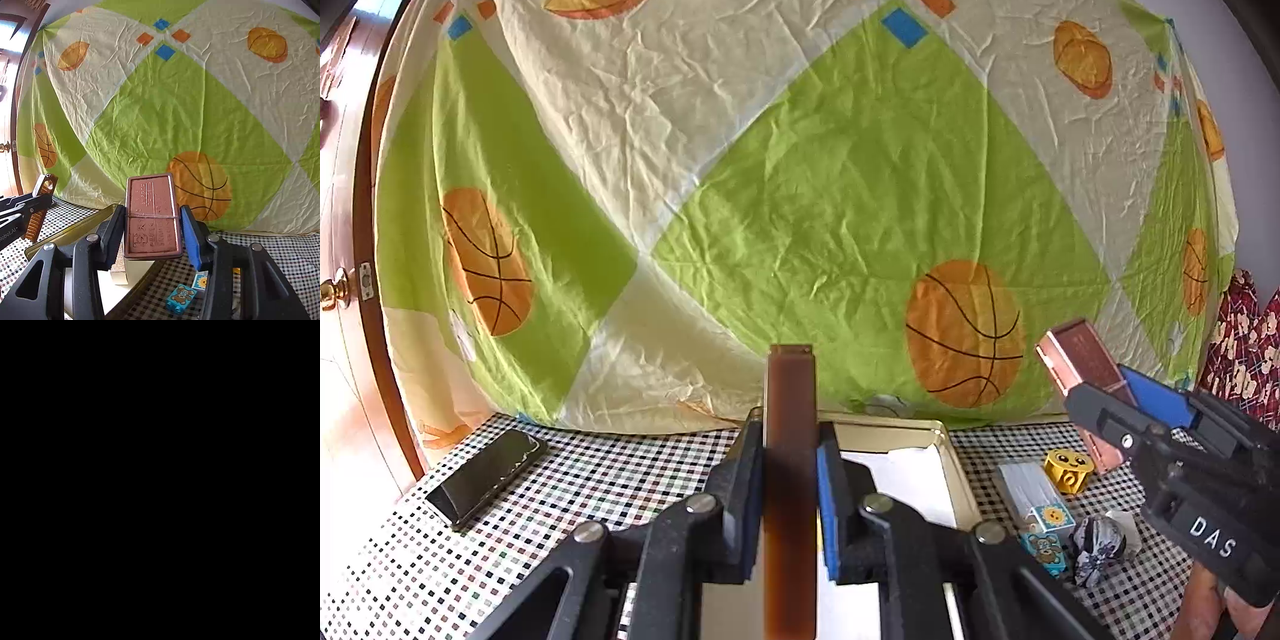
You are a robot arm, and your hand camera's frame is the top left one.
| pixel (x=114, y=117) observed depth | 33.5 cm |
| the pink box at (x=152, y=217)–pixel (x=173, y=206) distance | 1.8 cm |
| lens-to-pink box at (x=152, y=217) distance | 10.7 cm |
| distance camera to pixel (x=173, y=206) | 11.1 cm |
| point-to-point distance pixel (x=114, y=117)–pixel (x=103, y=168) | 14.1 cm |
